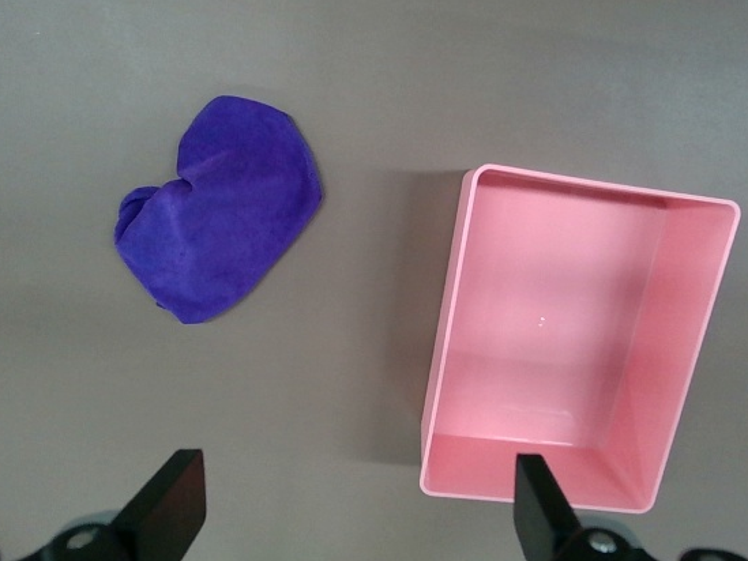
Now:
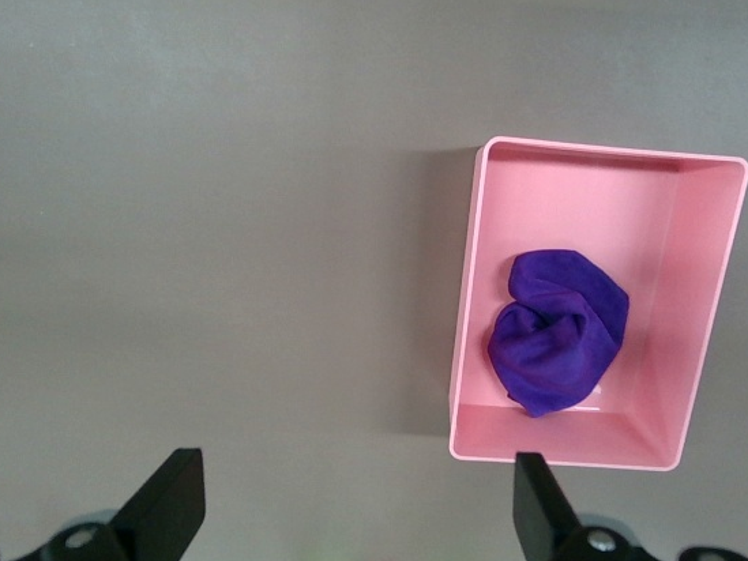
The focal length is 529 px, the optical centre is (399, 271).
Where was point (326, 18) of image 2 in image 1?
[314, 26]
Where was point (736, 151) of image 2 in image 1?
[725, 192]
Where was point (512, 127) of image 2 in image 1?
[502, 153]
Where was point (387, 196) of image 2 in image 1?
[368, 216]
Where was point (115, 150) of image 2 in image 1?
[79, 149]
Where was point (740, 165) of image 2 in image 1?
[731, 208]
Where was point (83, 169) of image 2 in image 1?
[43, 167]
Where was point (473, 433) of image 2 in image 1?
[445, 465]
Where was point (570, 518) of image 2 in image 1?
on the gripper
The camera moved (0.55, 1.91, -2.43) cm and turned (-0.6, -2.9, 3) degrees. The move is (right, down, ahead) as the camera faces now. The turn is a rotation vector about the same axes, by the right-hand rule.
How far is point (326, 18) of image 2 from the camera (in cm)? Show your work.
In image 1: (314, 26)
Lens distortion: small
Without the rotation = (314, 26) rotated by (0.6, 2.9, -3) degrees = (328, 25)
Parallax in y = 25 - 18 = 7 px, too small to triangulate
Depth: about 52.2 cm
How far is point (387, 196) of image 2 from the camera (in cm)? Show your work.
In image 1: (368, 216)
Lens distortion: small
Without the rotation = (368, 216) rotated by (0.6, 2.9, -3) degrees = (392, 211)
Parallax in y = 211 - 196 = 15 px
Pixels from centre = 211 - 271 = -60 px
Depth = (focal length * move down - pixels from centre * move ahead) / parallax = (529 * 1.91 - (-60) * (-2.43)) / 15 = (1010.39 - 145.8) / 15 = 864.59 / 15 = 57.6 cm
